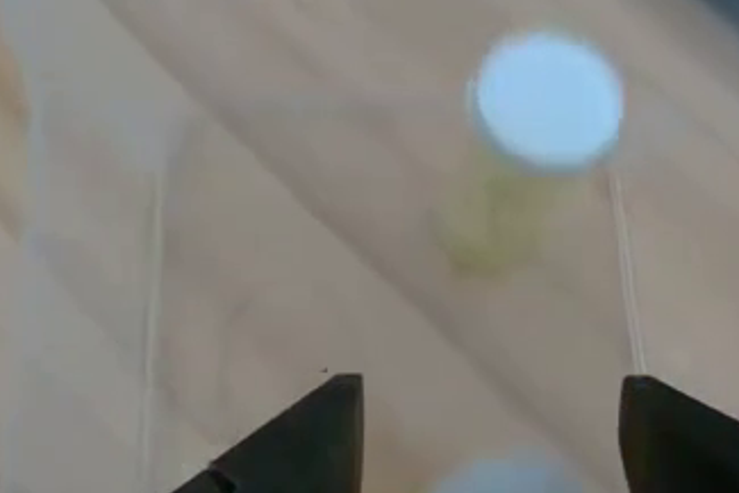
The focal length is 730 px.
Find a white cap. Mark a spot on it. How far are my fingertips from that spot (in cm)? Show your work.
Where the fingertips would meet: at (501, 403), depth ≈ 10.9 cm
White cap: at (544, 92), depth ≈ 12.6 cm
Ahead = object depth − fingertip depth = 12.6 − 10.9 = 1.7 cm
Right of the fingertips ≈ 0.9 cm
Down from the fingertips ≈ -5.1 cm
Straight-line distance = √(ahead² + right² + down²) = √(1.7² + 0.9² + (-5.1)²) = 5.5 cm
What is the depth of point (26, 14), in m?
0.20
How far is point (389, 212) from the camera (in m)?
0.19
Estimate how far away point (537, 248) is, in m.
0.19
